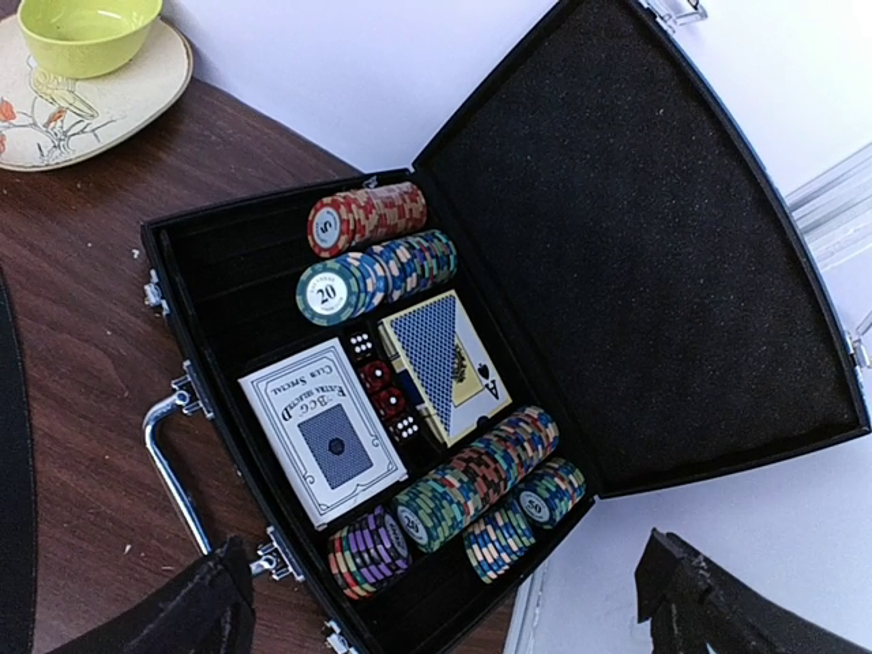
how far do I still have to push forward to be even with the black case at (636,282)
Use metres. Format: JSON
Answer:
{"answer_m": 0.191}
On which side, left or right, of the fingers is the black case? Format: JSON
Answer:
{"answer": "right"}
